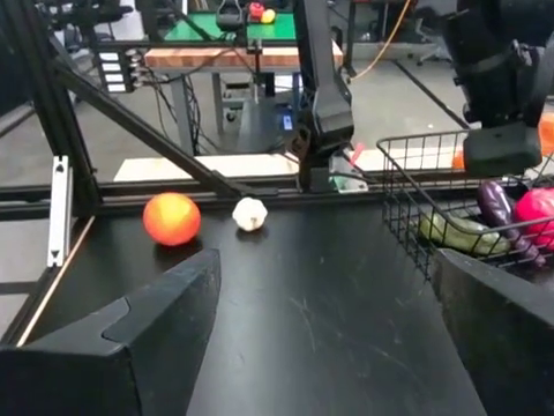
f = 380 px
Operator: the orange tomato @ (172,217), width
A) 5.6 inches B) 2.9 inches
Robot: B
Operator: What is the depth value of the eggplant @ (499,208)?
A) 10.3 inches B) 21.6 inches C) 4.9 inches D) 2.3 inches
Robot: B
